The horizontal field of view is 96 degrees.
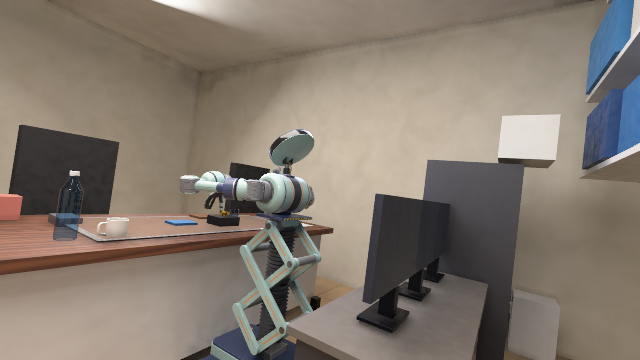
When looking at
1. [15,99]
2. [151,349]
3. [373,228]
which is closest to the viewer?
[373,228]

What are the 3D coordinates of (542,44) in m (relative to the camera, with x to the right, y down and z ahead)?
(2.062, -1.256, 2.673)

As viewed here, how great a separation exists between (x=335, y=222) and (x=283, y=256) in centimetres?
225.5

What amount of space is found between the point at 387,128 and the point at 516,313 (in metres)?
2.16

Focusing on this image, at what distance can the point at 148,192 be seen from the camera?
4895 mm

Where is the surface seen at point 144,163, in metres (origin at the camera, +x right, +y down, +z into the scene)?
(-2.919, -0.274, 4.799)

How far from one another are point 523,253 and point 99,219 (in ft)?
10.81

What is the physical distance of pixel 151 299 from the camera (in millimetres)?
1449

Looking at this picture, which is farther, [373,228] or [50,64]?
[50,64]

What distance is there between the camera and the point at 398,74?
11.150ft

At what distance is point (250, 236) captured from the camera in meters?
1.86

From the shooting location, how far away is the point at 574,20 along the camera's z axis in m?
2.56

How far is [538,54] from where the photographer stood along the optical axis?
8.801 feet

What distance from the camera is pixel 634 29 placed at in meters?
1.48

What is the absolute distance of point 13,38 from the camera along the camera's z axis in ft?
11.28

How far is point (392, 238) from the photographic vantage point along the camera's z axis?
3.372 feet

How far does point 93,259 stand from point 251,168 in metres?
2.00

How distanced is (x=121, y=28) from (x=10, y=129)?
1.92 metres

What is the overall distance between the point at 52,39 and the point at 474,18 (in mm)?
5091

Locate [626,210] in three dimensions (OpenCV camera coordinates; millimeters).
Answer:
(2421, 241, 2279)

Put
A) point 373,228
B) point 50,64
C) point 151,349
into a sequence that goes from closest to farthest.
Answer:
1. point 373,228
2. point 151,349
3. point 50,64

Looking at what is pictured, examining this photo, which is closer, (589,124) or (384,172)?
(589,124)

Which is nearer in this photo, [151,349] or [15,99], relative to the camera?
[151,349]
